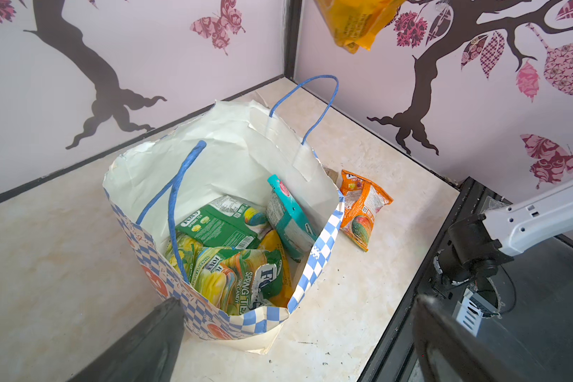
Q1. Looking at this photo, which side of the green packet @ (226,224) holds the orange snack packet @ (365,196), right or left?
A1. right

Q2. To close the gap between the orange snack packet @ (365,196) and the green packet @ (226,224) by moving only the orange snack packet @ (365,196), which way should the arm slide it in the image, right or left?
A2. left

